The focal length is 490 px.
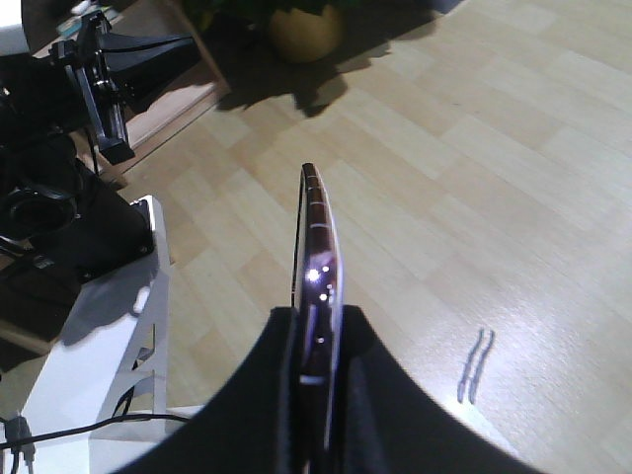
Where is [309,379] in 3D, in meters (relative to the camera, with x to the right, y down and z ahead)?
(-0.001, 0.029, 0.091)

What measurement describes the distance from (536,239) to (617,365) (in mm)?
342

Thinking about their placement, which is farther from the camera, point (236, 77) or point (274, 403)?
point (236, 77)

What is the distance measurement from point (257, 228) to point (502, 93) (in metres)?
0.88

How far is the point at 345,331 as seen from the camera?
0.331 feet

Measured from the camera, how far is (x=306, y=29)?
5.759 feet

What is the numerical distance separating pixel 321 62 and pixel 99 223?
1509mm

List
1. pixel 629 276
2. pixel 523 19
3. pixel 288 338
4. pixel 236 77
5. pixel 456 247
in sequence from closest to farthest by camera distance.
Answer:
1. pixel 288 338
2. pixel 629 276
3. pixel 456 247
4. pixel 523 19
5. pixel 236 77

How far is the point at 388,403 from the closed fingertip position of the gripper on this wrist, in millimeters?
45

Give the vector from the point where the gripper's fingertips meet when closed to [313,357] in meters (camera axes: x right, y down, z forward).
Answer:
(0.000, -0.004, -0.029)

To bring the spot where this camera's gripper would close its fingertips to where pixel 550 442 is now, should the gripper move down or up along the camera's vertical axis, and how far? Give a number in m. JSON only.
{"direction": "down", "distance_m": 0.423}

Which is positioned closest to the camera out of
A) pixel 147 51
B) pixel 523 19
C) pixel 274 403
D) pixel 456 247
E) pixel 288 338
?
pixel 274 403

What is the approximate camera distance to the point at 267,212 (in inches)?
61.76

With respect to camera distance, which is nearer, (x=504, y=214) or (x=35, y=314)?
(x=504, y=214)

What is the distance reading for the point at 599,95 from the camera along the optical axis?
4.693ft

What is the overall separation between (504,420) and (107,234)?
91.1cm

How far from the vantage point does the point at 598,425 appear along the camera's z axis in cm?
99.4

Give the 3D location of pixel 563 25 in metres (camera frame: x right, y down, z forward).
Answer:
(0.818, -0.648, 1.621)

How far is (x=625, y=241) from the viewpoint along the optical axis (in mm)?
1179

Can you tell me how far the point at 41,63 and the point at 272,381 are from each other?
38.3 cm

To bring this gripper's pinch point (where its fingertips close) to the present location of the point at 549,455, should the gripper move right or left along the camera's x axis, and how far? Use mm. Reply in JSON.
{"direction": "right", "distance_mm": 473}

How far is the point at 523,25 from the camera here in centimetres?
167.4

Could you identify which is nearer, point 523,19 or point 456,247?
point 456,247

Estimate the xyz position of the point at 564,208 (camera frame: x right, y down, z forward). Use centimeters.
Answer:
(64.4, -3.3, 127.2)

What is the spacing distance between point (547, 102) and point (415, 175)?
0.45m

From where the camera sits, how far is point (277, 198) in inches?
62.55

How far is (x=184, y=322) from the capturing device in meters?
1.44
